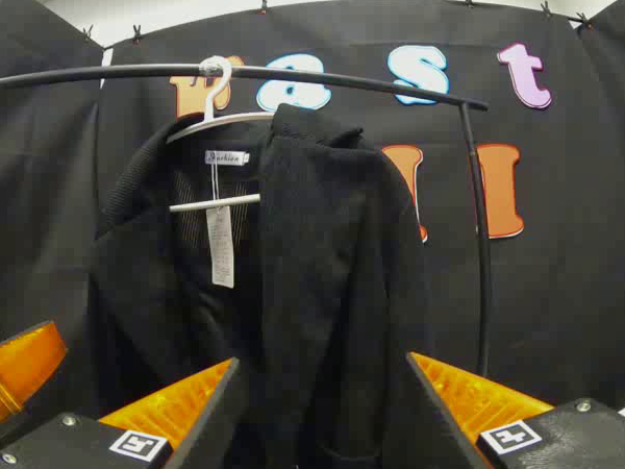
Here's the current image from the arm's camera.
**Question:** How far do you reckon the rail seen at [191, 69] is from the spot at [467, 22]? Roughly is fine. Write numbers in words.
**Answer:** One hundred twelve centimetres

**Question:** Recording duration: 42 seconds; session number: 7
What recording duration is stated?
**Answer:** The stated recording duration is 42 seconds.

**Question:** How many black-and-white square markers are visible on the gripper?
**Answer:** Two black-and-white square markers are visible.

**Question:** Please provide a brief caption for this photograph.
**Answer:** Black garment hanging on a rack

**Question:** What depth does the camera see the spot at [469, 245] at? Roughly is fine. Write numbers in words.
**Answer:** Eighty-four centimetres

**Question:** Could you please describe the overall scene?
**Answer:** A black garment hangs from a white hanger on a dark rack, in front of a black fabric backdrop decorated with colorful letters. Orange gripper fingers with black mounts and black-and-white square markers are visible along the lower part of the view.

